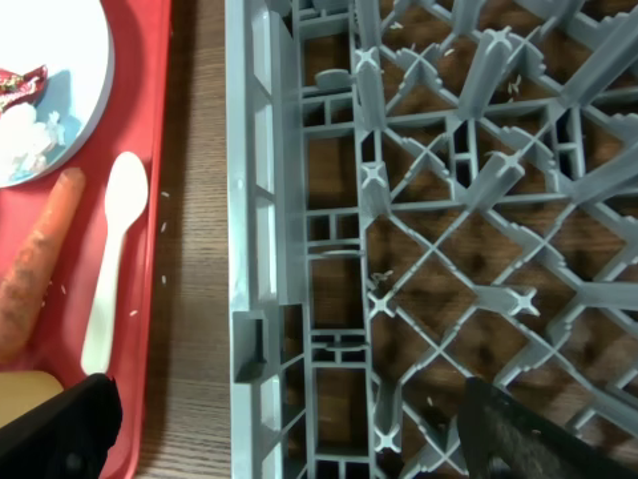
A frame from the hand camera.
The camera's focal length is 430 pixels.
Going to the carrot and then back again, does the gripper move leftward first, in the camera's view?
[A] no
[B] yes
B

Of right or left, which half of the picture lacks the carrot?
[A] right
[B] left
A

